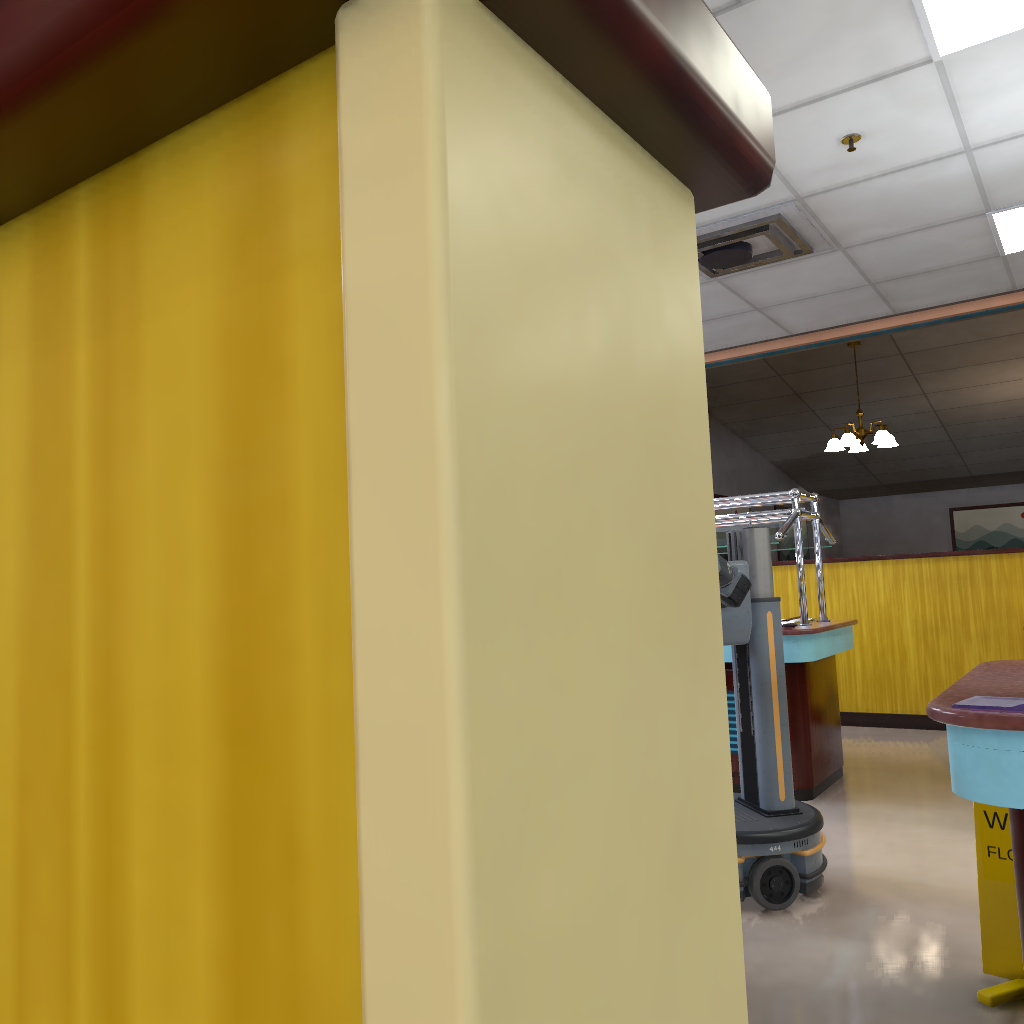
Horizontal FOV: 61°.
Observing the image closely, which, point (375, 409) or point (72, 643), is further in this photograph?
point (72, 643)

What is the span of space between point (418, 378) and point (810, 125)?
10.721ft

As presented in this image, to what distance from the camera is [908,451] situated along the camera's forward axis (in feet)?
38.332

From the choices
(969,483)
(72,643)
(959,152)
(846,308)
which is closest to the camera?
(72,643)

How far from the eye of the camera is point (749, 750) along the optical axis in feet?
10.534

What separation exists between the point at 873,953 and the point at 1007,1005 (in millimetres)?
393

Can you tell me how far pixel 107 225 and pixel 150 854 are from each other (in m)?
0.147

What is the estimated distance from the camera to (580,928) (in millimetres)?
158

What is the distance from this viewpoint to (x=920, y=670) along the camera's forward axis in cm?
617.5

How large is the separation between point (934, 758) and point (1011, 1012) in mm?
3259

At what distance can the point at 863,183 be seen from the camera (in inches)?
134.64

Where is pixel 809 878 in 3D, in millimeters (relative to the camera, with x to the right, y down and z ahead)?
(997, 1228, 2928)

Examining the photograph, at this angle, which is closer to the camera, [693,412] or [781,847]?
[693,412]

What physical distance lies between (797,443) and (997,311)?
6.713m

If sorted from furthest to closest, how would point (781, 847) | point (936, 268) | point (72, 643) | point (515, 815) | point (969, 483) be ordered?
point (969, 483) → point (936, 268) → point (781, 847) → point (72, 643) → point (515, 815)

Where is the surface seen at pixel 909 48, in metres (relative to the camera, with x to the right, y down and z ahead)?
(1.162, -1.355, 2.555)

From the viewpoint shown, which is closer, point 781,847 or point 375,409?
point 375,409

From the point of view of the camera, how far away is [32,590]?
0.223 meters

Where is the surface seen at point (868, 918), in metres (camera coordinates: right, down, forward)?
(1.141, 1.301, 2.797)

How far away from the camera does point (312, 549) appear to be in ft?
0.545

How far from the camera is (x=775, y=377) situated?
942.0cm

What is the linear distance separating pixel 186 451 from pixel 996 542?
629.65 inches

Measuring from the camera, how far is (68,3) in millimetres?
169
